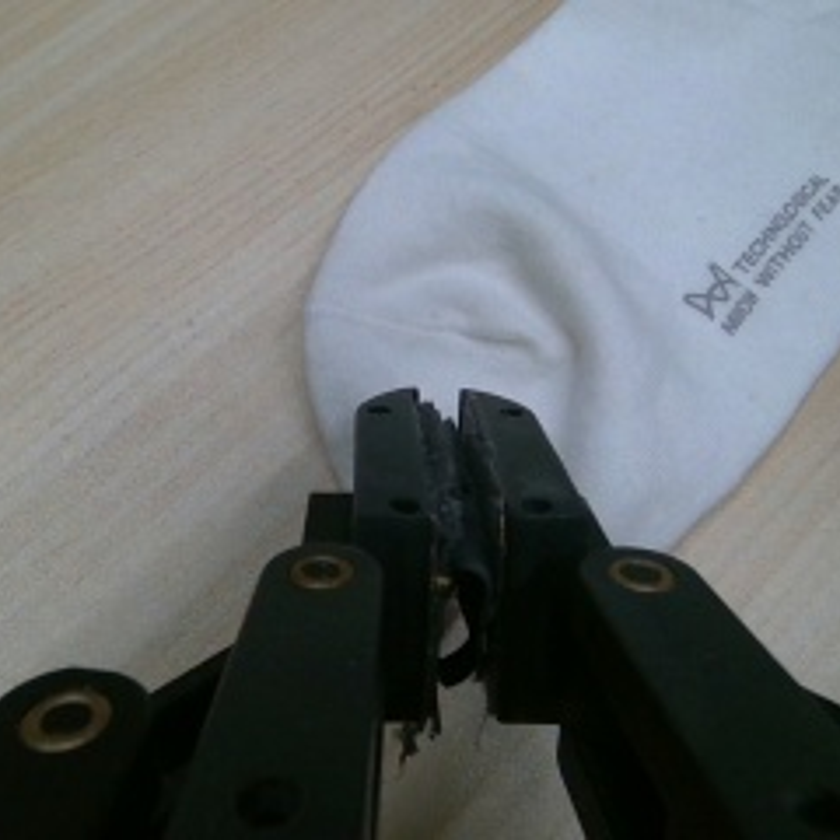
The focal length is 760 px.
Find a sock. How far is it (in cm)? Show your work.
Pixel: (624, 236)
Opposite edges: (502, 62), (832, 355)
Span in the image = sqrt((832 - 502)^2 + (355 - 62)^2) = 441 px
Actual span ≈ 8.4 cm
Depth = focal length * actual span / span in the image = 760 * 8.4 / 441 = 14.5 cm
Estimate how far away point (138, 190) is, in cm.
13.4
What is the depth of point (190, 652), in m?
0.10
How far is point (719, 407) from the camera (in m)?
0.13
